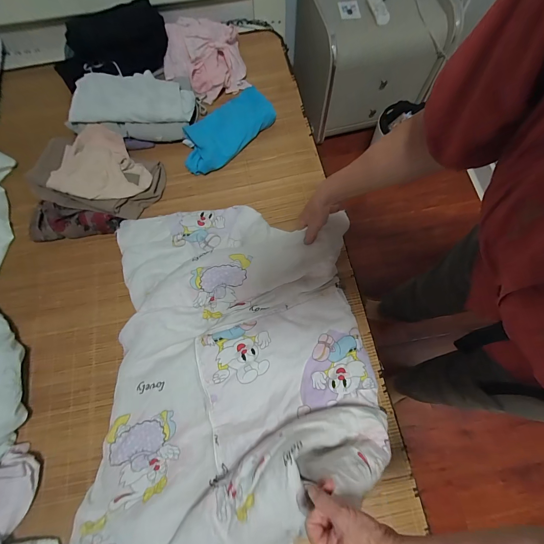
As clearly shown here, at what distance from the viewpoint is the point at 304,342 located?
651mm

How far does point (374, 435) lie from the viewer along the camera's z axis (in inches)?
21.03

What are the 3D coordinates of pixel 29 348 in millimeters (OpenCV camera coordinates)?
(-585, 185, 700)

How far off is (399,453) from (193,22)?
140.1cm

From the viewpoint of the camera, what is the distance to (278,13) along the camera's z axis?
3.519ft

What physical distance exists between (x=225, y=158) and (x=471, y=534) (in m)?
0.904

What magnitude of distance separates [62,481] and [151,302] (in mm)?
409

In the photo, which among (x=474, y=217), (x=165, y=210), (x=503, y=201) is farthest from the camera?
(x=474, y=217)

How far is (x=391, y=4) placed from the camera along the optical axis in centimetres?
100.6

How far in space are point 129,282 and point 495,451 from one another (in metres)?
1.229

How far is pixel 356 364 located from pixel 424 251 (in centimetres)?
75.9

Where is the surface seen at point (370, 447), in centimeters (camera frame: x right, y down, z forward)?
(17.3, 30.7, 50.8)

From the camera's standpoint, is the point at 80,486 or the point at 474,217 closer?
the point at 80,486

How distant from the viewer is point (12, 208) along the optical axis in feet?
2.627

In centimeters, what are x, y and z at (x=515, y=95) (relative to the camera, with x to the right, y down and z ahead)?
(19.7, -14.3, 23.5)

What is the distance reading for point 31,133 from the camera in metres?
0.926

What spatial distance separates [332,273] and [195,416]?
41.6cm

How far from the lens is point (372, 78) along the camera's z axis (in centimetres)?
107.1

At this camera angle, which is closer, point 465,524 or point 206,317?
point 206,317

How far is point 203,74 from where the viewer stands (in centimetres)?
104.2

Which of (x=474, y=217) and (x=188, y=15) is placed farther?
(x=474, y=217)

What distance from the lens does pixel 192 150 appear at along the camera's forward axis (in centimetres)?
87.2

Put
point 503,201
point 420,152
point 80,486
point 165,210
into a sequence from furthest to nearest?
point 165,210 > point 80,486 > point 420,152 > point 503,201
